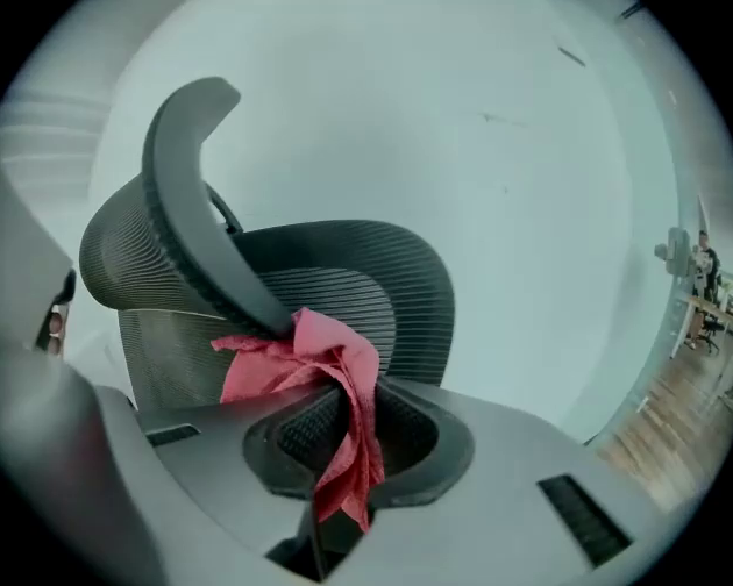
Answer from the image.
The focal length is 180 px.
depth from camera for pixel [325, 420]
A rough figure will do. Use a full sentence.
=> Seen from the camera, pixel [325, 420] lies at a depth of 8 cm.
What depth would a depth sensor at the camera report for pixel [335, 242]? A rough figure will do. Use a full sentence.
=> The image puts pixel [335, 242] at a depth of 13 cm.
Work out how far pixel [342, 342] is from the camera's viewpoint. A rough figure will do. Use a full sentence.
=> The camera sees pixel [342, 342] at a depth of 10 cm.
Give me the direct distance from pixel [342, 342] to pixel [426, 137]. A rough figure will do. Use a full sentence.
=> The real-world distance between pixel [342, 342] and pixel [426, 137] is approximately 23 cm.
